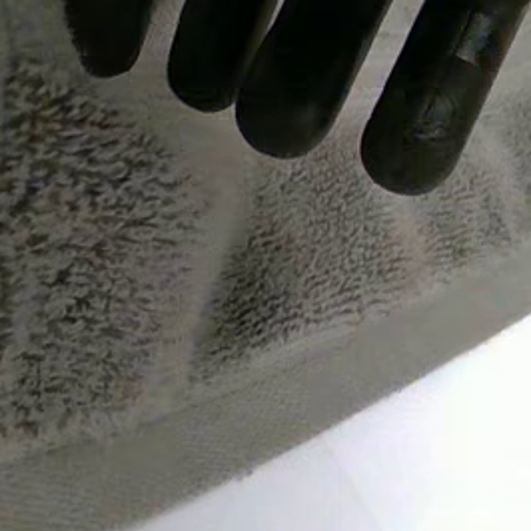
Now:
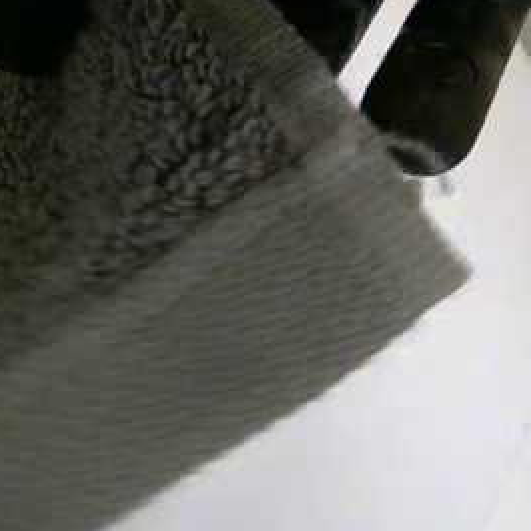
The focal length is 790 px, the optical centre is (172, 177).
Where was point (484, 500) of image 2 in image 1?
out of view
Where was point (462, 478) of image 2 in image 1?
out of view
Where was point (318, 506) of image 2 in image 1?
out of view
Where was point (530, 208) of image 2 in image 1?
out of view
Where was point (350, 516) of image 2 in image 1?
out of view
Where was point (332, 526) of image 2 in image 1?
out of view
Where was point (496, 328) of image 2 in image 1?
out of view
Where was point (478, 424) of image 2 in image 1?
out of view
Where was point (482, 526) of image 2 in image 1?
out of view
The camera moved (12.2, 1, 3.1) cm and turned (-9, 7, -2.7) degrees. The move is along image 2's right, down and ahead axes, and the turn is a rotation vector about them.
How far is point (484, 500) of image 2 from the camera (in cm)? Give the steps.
Same point in image 1: out of view, so can't triangulate
Estimated depth ≈ 31.7 cm
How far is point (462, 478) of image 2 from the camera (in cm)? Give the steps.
Same point in image 1: out of view, so can't triangulate
Estimated depth ≈ 31.3 cm
